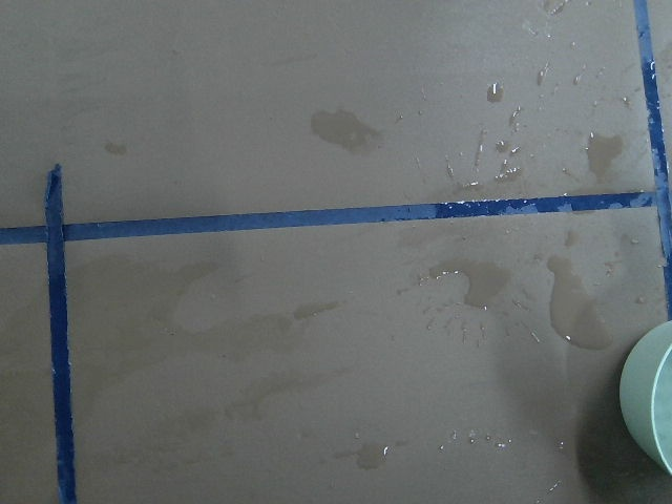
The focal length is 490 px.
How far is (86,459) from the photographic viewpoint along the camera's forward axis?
0.945ft

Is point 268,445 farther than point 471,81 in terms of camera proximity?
No

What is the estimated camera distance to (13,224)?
0.290 meters

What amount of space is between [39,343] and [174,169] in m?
0.131

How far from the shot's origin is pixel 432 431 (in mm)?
310

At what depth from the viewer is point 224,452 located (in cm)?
29.6

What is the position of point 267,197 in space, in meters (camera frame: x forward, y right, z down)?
(0.306, -0.043, -0.036)

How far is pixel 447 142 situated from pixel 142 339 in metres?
0.229

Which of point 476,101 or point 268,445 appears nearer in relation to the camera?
point 268,445

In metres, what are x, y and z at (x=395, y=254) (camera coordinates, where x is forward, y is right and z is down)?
(0.313, 0.038, 0.000)

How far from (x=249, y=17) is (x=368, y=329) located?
0.212m

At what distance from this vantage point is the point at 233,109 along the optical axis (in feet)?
1.005

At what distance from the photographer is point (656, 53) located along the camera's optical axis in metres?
0.338

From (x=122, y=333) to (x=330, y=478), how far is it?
0.155m

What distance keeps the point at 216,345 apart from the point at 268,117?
0.480ft

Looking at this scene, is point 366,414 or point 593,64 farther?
point 593,64

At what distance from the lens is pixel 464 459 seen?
31.1 cm

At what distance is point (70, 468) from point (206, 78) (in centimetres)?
24.9

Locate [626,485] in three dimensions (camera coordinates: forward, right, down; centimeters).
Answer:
(32.1, 19.2, 15.3)

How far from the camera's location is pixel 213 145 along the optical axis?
0.304 m

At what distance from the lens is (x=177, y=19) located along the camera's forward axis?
30.5 cm
